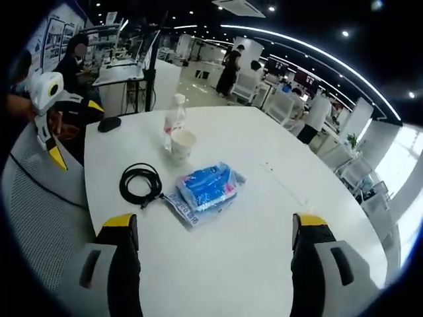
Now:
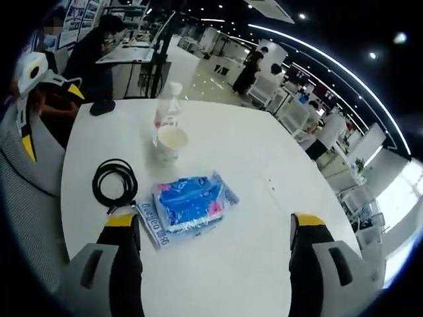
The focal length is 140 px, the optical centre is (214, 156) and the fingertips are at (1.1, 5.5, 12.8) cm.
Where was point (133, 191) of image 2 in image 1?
[158, 187]
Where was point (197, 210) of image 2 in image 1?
[215, 191]
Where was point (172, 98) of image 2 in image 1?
[178, 107]
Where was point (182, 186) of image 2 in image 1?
[199, 175]
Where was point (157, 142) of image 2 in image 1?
[171, 145]
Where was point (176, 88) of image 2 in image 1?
[180, 98]
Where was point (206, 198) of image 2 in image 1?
[220, 180]
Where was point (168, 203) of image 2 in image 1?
[192, 189]
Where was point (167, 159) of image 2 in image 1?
[182, 157]
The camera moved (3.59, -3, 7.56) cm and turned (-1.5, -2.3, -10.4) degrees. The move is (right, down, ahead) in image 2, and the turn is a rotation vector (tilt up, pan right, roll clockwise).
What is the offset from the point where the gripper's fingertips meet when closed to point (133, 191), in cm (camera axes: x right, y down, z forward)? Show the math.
Match in image 1: (158, 187)
Lens distortion: too large to triangulate
Estimated depth ≈ 24.6 cm
Right of the camera ≈ -16.6 cm
Down from the camera ≈ 7.4 cm
From the fingertips = (right, down, depth) - fingertips = (-16.6, 7.4, 24.6) - (1.1, 5.5, 12.8) = (-17.7, 1.9, 11.8) cm
Between the fingers? no
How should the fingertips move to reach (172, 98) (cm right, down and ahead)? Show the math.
Match in image 1: (178, 107)
Lens distortion: too large to triangulate
Estimated depth ≈ 28.0 cm
Right of the camera ≈ -9.2 cm
Down from the camera ≈ -12.6 cm
From the fingertips = (right, down, depth) - fingertips = (-9.2, -12.6, 28.0) - (1.1, 5.5, 12.8) = (-10.3, -18.1, 15.2) cm
Between the fingers? no
